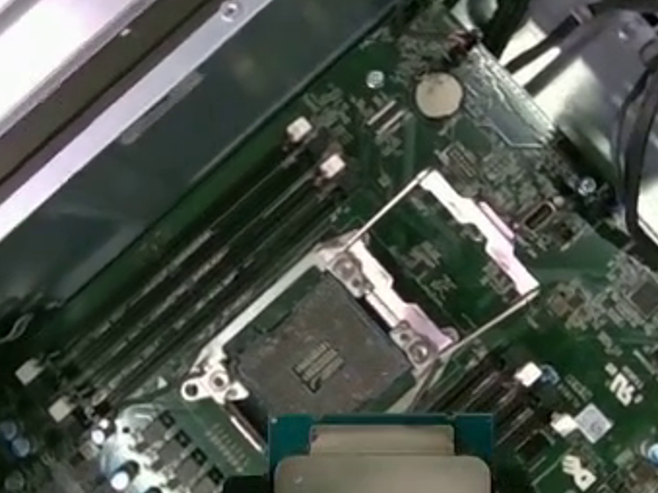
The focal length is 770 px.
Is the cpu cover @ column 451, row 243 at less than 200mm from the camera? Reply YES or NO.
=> NO
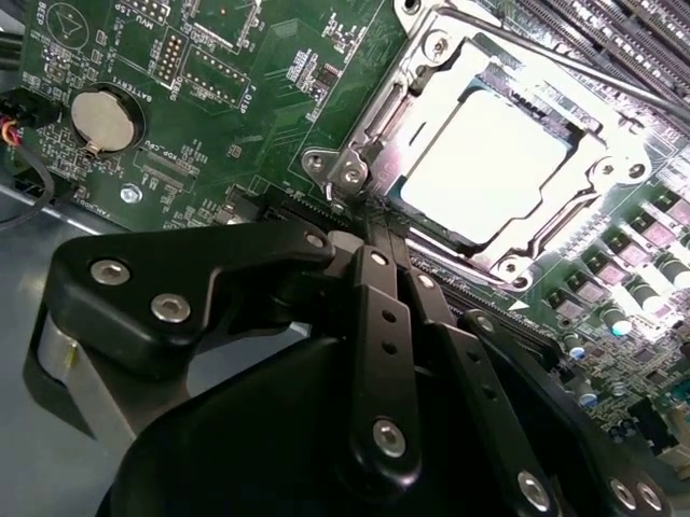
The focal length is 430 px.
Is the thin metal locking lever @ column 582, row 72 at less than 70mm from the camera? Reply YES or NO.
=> NO
